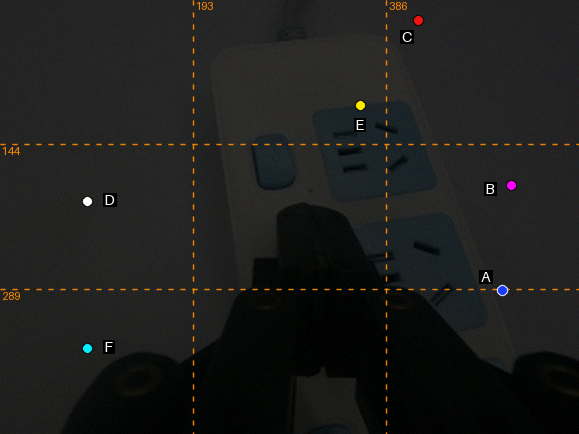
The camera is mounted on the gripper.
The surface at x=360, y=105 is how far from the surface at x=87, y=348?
0.12 meters

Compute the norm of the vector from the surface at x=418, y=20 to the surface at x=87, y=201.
0.17 meters

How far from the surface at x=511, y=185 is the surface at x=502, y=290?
0.04 meters

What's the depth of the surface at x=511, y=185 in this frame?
0.16 meters

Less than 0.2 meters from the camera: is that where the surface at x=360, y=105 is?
yes

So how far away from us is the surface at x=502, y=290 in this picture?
0.14 meters

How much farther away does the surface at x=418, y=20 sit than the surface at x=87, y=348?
0.07 meters

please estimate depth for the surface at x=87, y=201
0.14 meters

